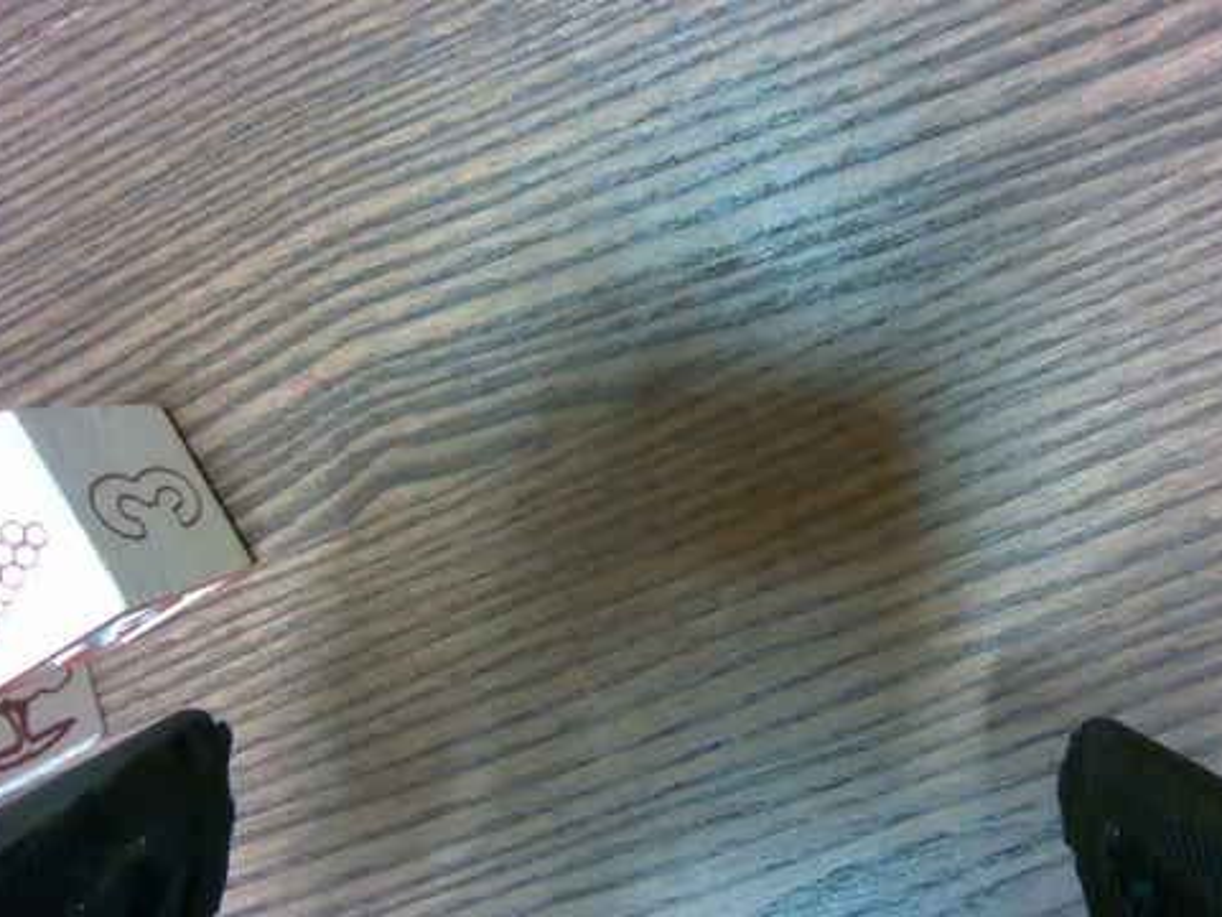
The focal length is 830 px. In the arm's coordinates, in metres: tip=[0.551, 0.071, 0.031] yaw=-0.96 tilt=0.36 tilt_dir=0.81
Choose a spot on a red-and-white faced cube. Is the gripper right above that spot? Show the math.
Red-and-white faced cube: at (49, 536)
Where the gripper would land: (684, 662)
Offset right in the image ≈ -0.082 m
Offset up in the image ≈ 0.023 m
Image right, in the arm's axes = (cos(yaw), sin(yaw)) = (cos(-0.96), sin(-0.96)) = (0.574, -0.819)
Image up, in the arm's axes = (-sin(yaw), cos(yaw)) = (0.819, 0.574)
Move = offset right × image right + offset up × image up = -0.082 × (0.574, -0.819) + 0.023 × (0.819, 0.574) = (-0.028, 0.080) m
Goal = tip + move = (0.551, 0.071) + (-0.028, 0.080) = (0.523, 0.151) m
Distance to move = √((-0.028)² + 0.080²) = 0.085 m
Lined up (within 0.02 m)? 0.085 ≥ 0.02, so no
